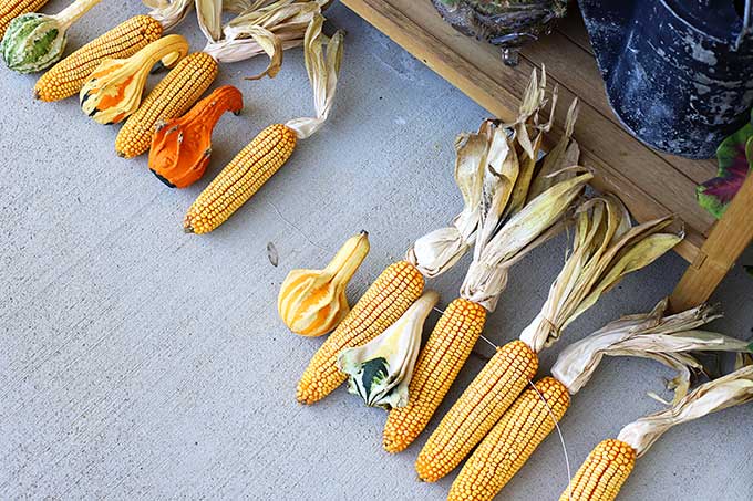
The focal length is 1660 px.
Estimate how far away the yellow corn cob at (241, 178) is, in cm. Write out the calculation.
Edge pixels: (291, 128), (187, 232)
Physical size ≈ 16.8 cm
Apparent size = √((291 − 187)² + (232 − 128)²) = 147 px
Distance = focal length × physical size / apparent size = 1660 × 16.8 / 147 = 189.7 cm
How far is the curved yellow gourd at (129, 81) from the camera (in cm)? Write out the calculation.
Edge pixels: (174, 34), (94, 120)
Physical size ≈ 13.9 cm
Apparent size = √((174 − 94)² + (120 − 34)²) = 117 px
Distance = focal length × physical size / apparent size = 1660 × 13.9 / 117 = 197.2 cm
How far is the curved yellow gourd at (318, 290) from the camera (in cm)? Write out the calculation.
Edge pixels: (277, 302), (370, 249)
Physical size ≈ 11.7 cm
Apparent size = √((370 − 277)² + (302 − 249)²) = 107 px
Distance = focal length × physical size / apparent size = 1660 × 11.7 / 107 = 181.5 cm
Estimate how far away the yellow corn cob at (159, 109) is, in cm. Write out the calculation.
Edge pixels: (211, 56), (118, 155)
Physical size ≈ 16.1 cm
Apparent size = √((211 − 118)² + (155 − 56)²) = 136 px
Distance = focal length × physical size / apparent size = 1660 × 16.1 / 136 = 196.5 cm
